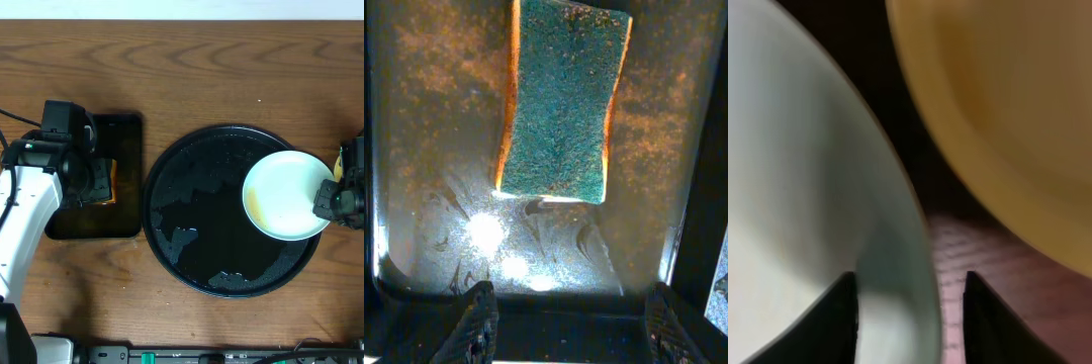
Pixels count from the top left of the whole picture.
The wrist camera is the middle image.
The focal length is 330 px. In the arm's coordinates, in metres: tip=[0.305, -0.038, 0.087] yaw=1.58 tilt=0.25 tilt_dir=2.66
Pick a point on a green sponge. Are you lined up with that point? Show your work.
Green sponge: at (563, 101)
Where the gripper would land: (551, 202)
Offset right in the picture ~ 0.006 m
Offset up in the picture ~ 0.055 m
Picture right, in the arm's axes = (cos(yaw), sin(yaw)) = (cos(1.58), sin(1.58)) = (-0.009, 1.000)
Picture up, in the arm's axes = (-sin(yaw), cos(yaw)) = (-1.000, -0.009)
Move = offset right * picture right + offset up * picture up = 0.006 * (-0.009, 1.000) + 0.055 * (-1.000, -0.009) = (-0.055, 0.006) m
Goal = tip + move = (0.305, -0.038) + (-0.055, 0.006) = (0.250, -0.032) m
Length of the move = sqrt((-0.055)**2 + 0.006**2) = 0.055 m
Lined up (within 0.02 m)? 0.055 >= 0.02, so no
